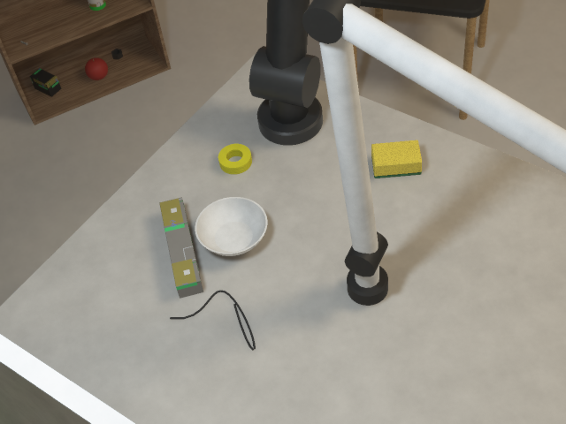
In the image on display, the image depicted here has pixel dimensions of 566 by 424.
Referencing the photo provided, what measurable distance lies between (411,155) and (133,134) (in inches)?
65.88

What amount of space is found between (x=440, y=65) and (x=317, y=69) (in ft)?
2.274

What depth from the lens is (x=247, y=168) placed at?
1.704 m

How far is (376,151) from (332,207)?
136mm

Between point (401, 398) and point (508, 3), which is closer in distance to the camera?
point (401, 398)

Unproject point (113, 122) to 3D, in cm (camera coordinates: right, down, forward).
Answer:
(-60.5, -32.1, 317.1)

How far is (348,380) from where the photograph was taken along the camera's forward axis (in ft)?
4.597

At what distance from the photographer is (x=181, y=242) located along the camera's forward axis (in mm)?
1563

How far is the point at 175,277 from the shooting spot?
4.972ft

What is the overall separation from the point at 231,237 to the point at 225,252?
0.122 feet

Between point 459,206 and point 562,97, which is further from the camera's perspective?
point 562,97

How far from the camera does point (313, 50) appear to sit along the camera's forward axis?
130.59 inches

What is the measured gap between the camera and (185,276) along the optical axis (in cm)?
151.6

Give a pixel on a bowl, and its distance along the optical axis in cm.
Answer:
(231, 226), 161.7 cm

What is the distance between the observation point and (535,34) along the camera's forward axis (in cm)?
325.8

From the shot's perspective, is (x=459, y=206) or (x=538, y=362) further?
(x=459, y=206)

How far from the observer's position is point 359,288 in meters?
1.468

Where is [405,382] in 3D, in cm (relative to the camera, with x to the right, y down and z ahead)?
(19.2, 26.8, 138.9)
